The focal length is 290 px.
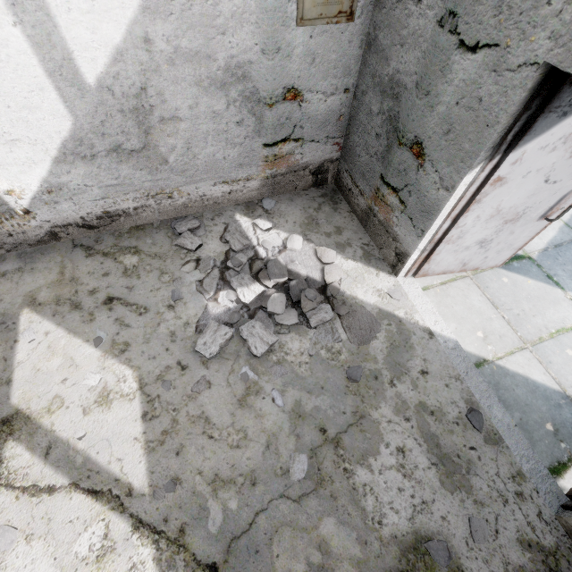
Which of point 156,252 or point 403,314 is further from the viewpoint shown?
point 156,252

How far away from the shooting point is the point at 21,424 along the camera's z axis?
8.11ft

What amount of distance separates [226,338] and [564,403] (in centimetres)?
345

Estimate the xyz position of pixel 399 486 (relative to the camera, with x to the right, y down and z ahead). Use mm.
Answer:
(932, 1654, 2357)

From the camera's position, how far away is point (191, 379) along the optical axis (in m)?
2.73

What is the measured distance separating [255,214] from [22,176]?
7.96ft

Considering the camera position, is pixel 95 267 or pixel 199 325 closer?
pixel 199 325

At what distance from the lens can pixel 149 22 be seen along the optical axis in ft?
7.30

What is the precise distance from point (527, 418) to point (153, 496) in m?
3.45

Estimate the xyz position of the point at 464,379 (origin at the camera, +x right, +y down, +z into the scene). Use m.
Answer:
(1.77, 0.93, 2.85)

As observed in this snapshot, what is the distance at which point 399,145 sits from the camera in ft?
9.24

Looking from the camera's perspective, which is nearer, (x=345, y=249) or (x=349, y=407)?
(x=349, y=407)

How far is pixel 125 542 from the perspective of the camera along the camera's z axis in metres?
2.11

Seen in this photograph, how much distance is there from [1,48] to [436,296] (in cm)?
452

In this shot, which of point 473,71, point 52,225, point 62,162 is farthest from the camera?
point 52,225

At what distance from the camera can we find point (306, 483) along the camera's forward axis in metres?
2.34

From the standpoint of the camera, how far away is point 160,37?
2318 mm

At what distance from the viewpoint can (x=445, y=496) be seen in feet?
7.66

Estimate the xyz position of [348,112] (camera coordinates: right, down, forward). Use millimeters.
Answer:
(747, -2089, 3438)

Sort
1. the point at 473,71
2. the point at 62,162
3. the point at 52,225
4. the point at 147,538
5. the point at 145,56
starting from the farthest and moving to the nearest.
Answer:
the point at 52,225, the point at 62,162, the point at 145,56, the point at 147,538, the point at 473,71

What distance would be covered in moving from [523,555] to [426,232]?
8.74ft

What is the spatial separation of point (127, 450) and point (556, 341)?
451cm

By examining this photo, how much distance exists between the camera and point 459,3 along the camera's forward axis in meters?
1.92
